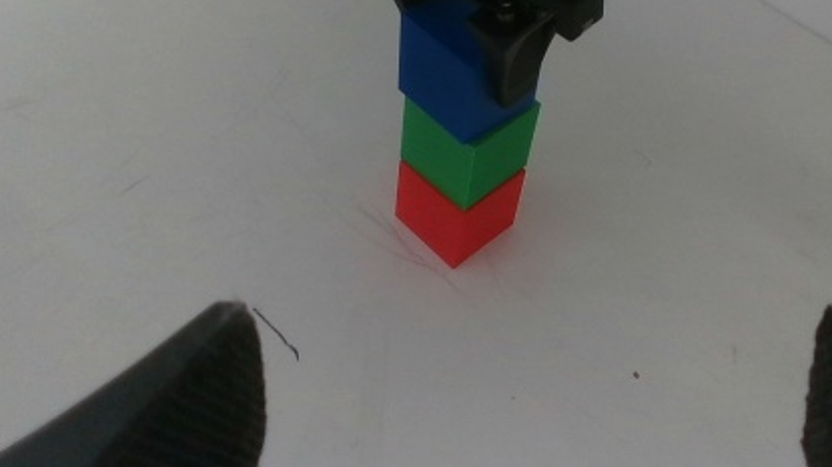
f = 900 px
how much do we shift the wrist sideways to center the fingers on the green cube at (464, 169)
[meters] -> Maybe 0.020 m to the left.
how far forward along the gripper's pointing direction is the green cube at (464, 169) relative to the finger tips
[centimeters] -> About 31.5 cm.
